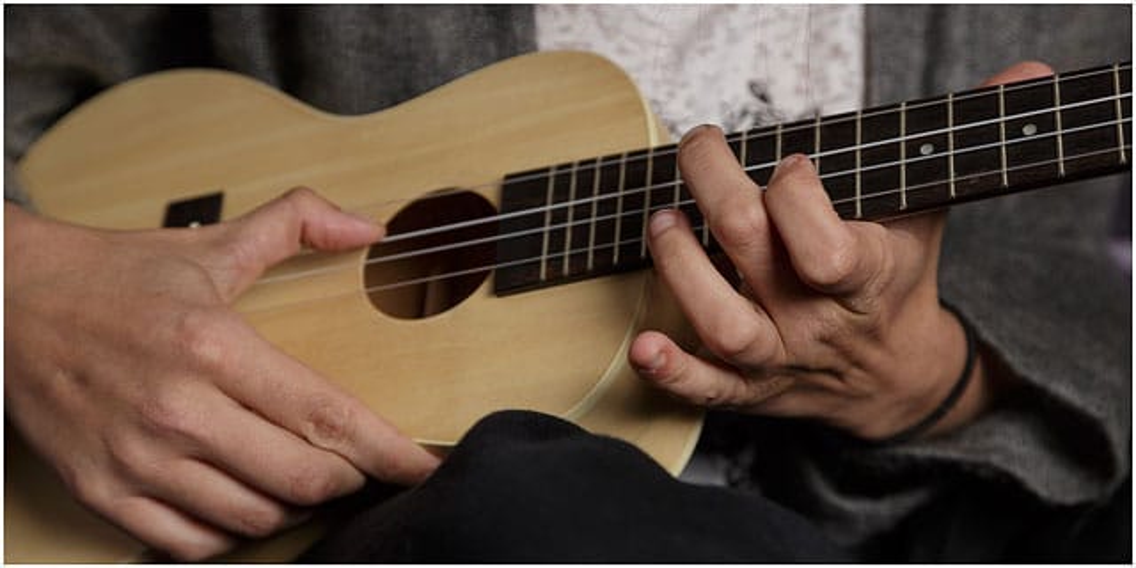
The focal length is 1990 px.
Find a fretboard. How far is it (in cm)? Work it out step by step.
Pixel: (845, 160)
Endpoints: (499, 235), (1128, 112)
Apparent span = √((1128 − 499)² + (235 − 112)²) = 641 px
Physical span ≈ 26.3 cm
Depth = focal length × physical span / apparent span = 1990 × 26.3 / 641 = 81.6 cm
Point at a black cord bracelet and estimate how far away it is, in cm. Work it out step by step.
Pixel: (954, 389)
Endpoints: (902, 442), (973, 327)
Apparent span = √((973 − 902)² + (442 − 327)²) = 135 px
Physical span ≈ 6.4 cm
Depth = focal length × physical span / apparent span = 1990 × 6.4 / 135 = 94.3 cm
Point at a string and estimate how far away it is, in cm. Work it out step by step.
Pixel: (632, 244)
Endpoints: (270, 307), (1129, 144)
Apparent span = √((1129 − 270)² + (307 − 144)²) = 874 px
Physical span ≈ 38.7 cm
Depth = focal length × physical span / apparent span = 1990 × 38.7 / 874 = 88.1 cm
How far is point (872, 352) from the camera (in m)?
0.864
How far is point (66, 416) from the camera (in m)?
0.908
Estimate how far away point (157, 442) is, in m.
0.877
